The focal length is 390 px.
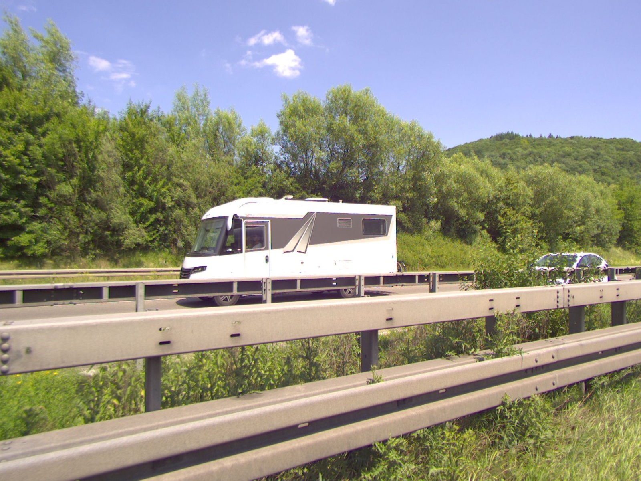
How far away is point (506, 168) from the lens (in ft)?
143

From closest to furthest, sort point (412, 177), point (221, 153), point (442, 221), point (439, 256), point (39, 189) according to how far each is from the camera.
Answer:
point (39, 189) < point (221, 153) < point (439, 256) < point (412, 177) < point (442, 221)

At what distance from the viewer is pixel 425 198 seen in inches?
1343

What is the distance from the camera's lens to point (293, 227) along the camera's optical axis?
46.2 feet

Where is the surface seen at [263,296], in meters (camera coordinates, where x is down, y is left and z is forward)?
(0.59, 0.63, 4.35)

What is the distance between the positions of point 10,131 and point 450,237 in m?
33.9

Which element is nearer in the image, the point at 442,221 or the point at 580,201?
the point at 442,221

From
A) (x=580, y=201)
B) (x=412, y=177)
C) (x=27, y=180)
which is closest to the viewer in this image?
(x=27, y=180)

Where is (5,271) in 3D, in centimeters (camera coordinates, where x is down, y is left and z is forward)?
(113, 1203, 1475)

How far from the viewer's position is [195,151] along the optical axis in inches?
943

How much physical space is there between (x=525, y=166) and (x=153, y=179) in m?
40.0

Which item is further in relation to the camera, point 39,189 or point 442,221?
point 442,221

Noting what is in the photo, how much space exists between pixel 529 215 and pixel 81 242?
137 feet

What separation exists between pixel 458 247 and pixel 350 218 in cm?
2538

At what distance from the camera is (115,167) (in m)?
22.6

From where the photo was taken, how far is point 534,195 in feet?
149

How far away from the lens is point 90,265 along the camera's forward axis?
64.2ft

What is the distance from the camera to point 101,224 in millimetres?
20587

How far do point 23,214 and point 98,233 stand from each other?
3835mm

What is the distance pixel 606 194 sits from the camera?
5715cm

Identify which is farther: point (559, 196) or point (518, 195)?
point (559, 196)

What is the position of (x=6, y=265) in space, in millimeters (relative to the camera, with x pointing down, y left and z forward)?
(1119, 14349, 17640)

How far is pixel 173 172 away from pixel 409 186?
64.4 ft
